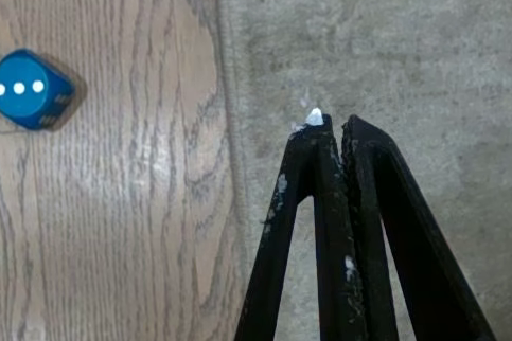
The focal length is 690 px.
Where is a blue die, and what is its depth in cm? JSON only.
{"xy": [31, 93], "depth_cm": 51.6}
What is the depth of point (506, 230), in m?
0.56
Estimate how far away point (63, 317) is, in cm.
57.1
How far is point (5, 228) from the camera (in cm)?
57.1
